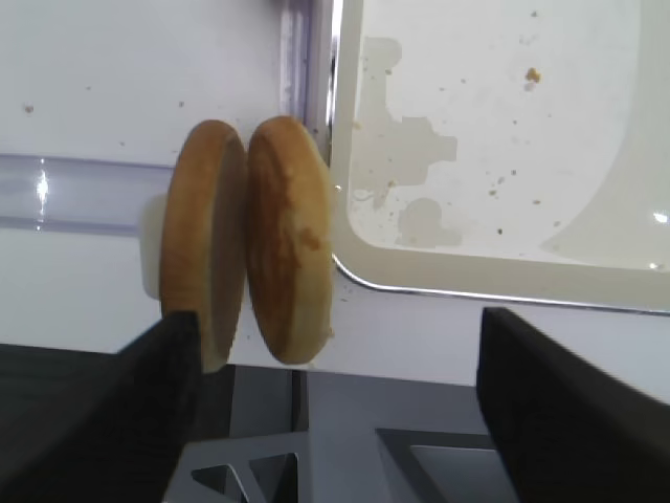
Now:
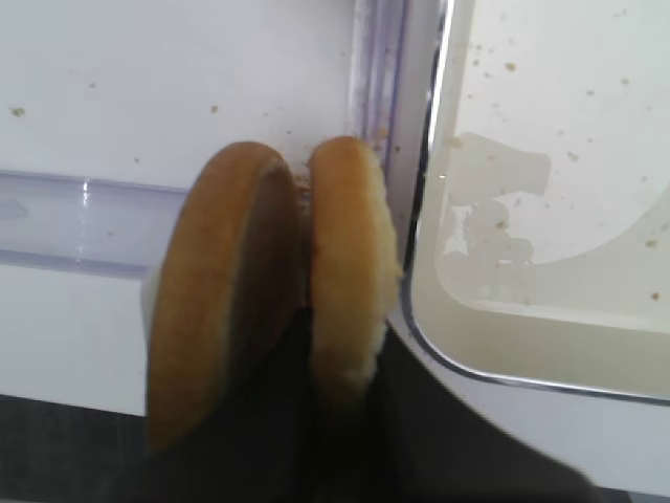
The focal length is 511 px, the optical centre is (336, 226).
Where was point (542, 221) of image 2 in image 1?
[419, 180]
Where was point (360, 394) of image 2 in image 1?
on the gripper
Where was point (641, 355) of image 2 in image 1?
[491, 273]
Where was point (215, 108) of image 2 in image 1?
[181, 103]
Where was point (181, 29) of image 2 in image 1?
[156, 46]
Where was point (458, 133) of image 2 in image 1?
[356, 118]
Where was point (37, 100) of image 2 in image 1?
[45, 99]
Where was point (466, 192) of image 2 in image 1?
[365, 160]
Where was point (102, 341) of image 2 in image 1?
[92, 290]
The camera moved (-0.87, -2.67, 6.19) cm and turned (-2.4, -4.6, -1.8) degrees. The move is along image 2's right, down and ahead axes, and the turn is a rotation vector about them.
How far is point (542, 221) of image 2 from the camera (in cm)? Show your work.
In image 1: (419, 180)
Lens distortion: small
With the camera's turn undone = (419, 180) rotated by (2.4, 4.6, 1.8) degrees = (464, 161)
Disparity in x = 464 - 542 = -78 px
Pixels from centre = 464 - 336 = 128 px
Depth = (focal length × move right - pixels from centre × move ahead) / disparity = (511 × (-0.87) - 128 × 6.19) / (-78) = (-444.57 - 792.32) / (-78) = -1236.89 / (-78) = 15.9 cm
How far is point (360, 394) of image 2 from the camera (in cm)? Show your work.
In image 1: it moves with the camera, so can't triangulate
Depth by eye ≈ 9.0 cm
